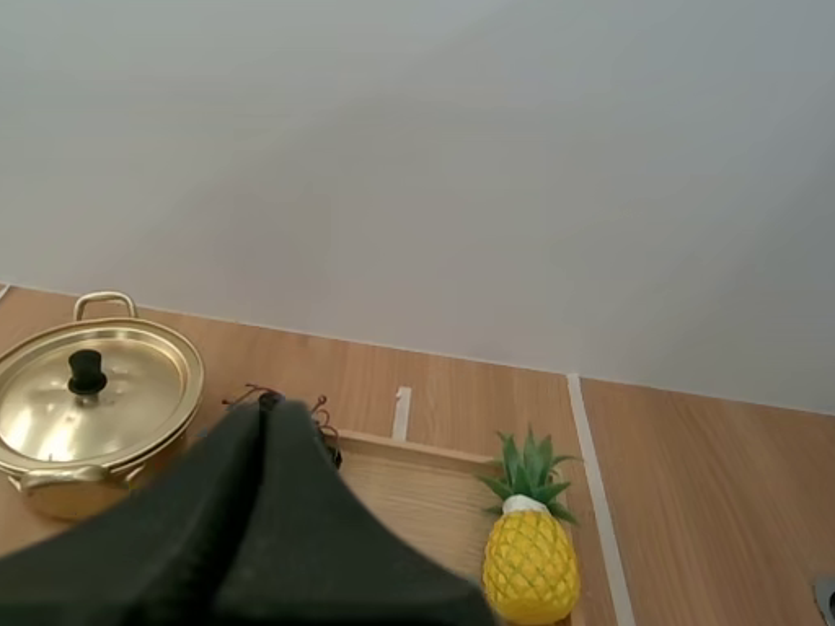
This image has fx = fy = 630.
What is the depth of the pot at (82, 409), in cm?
47.2
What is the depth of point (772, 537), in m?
0.482
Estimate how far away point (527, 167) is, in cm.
53.6
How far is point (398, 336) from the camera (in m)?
0.650
